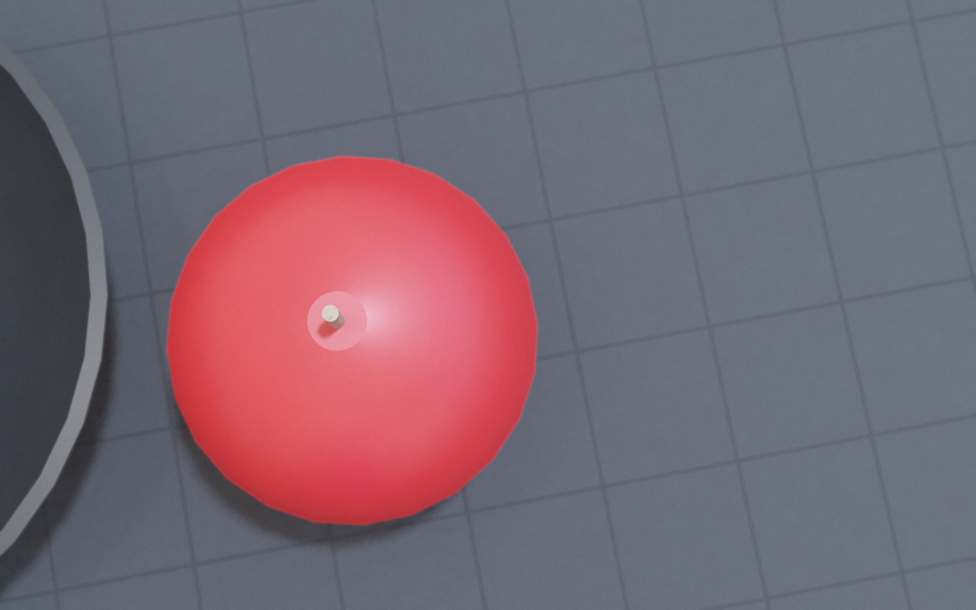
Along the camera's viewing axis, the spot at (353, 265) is 0.22m out.
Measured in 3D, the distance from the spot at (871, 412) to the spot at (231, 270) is 0.14m.
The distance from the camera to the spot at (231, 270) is 0.22m.
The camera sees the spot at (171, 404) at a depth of 0.27m.
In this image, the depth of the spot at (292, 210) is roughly 0.22m.
